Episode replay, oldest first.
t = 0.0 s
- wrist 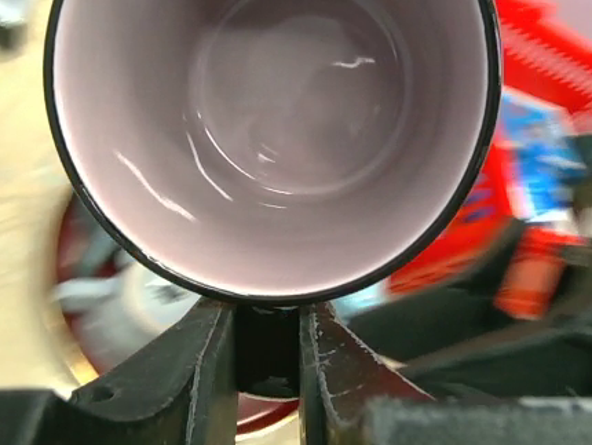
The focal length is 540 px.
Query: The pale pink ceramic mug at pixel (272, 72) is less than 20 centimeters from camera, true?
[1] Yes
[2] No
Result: [1] Yes
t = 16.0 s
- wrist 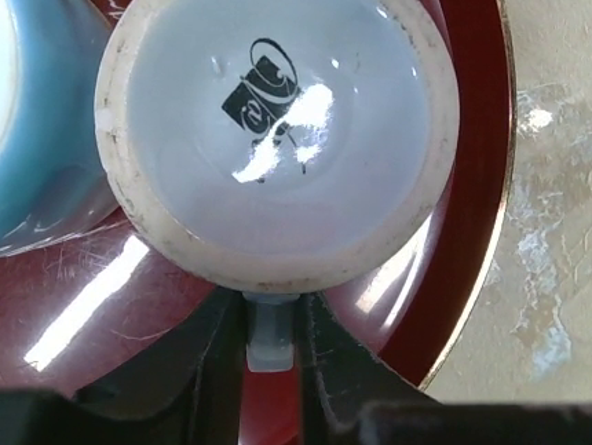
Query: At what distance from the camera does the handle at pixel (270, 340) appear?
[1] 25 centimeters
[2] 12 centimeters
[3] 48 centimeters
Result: [2] 12 centimeters
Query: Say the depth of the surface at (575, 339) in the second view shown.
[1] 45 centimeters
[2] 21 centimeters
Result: [2] 21 centimeters
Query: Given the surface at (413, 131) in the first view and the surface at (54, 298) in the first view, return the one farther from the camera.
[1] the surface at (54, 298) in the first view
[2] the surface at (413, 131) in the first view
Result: [1] the surface at (54, 298) in the first view
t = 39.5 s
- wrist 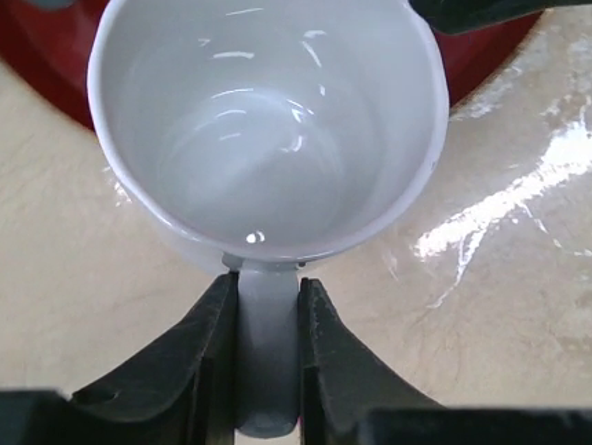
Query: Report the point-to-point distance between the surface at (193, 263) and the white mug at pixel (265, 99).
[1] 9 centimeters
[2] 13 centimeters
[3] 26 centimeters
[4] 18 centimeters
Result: [2] 13 centimeters
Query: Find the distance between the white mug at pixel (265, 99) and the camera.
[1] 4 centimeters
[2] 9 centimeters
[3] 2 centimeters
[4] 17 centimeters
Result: [4] 17 centimeters
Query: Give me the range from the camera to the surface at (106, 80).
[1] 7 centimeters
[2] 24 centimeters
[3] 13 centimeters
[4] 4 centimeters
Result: [3] 13 centimeters
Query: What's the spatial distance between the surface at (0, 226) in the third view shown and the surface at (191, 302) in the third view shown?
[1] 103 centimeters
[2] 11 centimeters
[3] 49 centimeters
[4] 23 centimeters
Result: [2] 11 centimeters
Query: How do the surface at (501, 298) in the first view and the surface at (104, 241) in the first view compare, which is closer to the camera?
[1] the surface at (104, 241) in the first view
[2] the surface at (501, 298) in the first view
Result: [2] the surface at (501, 298) in the first view
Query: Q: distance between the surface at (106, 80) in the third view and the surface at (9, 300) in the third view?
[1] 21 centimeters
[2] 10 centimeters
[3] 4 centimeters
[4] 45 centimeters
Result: [1] 21 centimeters
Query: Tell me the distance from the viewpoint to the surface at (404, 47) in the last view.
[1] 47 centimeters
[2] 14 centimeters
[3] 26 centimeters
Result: [2] 14 centimeters
